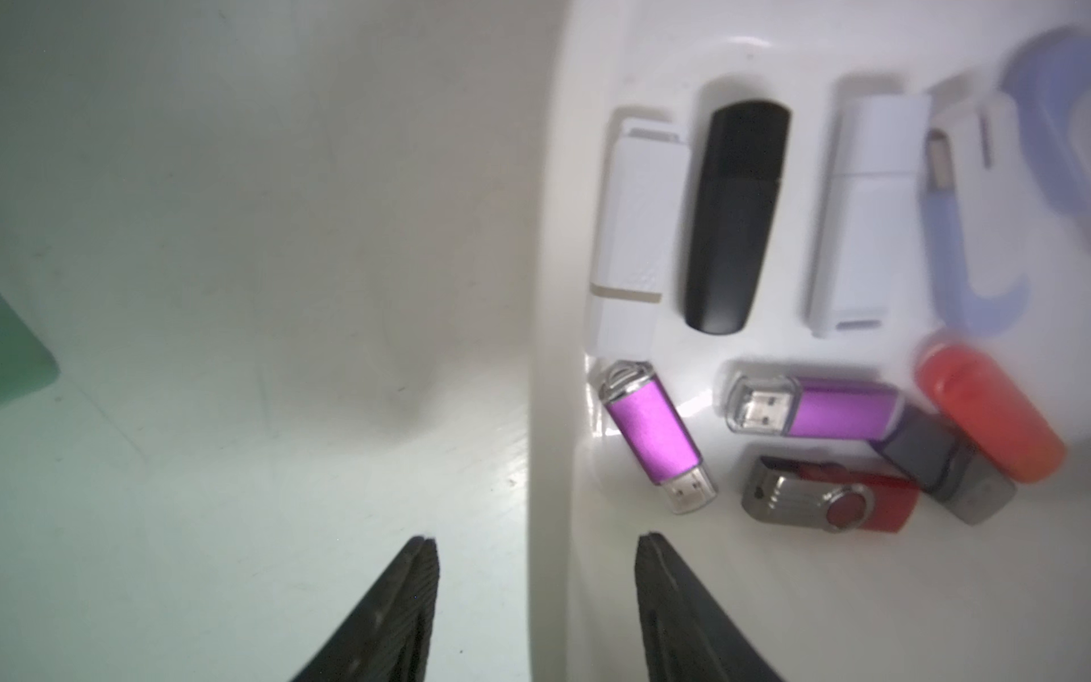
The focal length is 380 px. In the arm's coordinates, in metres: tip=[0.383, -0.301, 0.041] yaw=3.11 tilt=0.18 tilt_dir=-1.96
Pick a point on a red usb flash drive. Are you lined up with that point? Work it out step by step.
Red usb flash drive: pixel (964, 382)
Spot straight below the gripper: (535, 472)
Offset right in the image ≈ 0.121 m
Offset up in the image ≈ 0.032 m
Image right, in the arm's axes = (cos(yaw), sin(yaw)) = (cos(3.11), sin(3.11)) = (-1.000, 0.032)
Image up, in the arm's axes = (-sin(yaw), cos(yaw)) = (-0.032, -1.000)
Move = offset right × image right + offset up × image up = 0.121 × (-1.000, 0.032) + 0.032 × (-0.032, -1.000) = (-0.122, -0.028) m
Goal = tip + move = (0.383, -0.301) + (-0.122, -0.028) = (0.261, -0.329) m
Distance to move = √((-0.122)² + (-0.028)²) = 0.125 m
Lined up (within 0.02 m)? 0.125 ≥ 0.02, so no
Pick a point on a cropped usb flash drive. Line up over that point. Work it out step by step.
Cropped usb flash drive: pixel (748, 131)
Spot straight below the gripper: (535, 472)
Offset right in the image ≈ 0.050 m
Offset up in the image ≈ 0.093 m
Image right, in the arm's axes = (cos(yaw), sin(yaw)) = (cos(3.11), sin(3.11)) = (-1.000, 0.032)
Image up, in the arm's axes = (-sin(yaw), cos(yaw)) = (-0.032, -1.000)
Move = offset right × image right + offset up × image up = 0.050 × (-1.000, 0.032) + 0.093 × (-0.032, -1.000) = (-0.053, -0.091) m
Goal = tip + move = (0.383, -0.301) + (-0.053, -0.091) = (0.330, -0.392) m
Distance to move = √((-0.053)² + (-0.091)²) = 0.105 m
Lined up to begin with (within 0.02 m)? 0.105 ≥ 0.02, so no
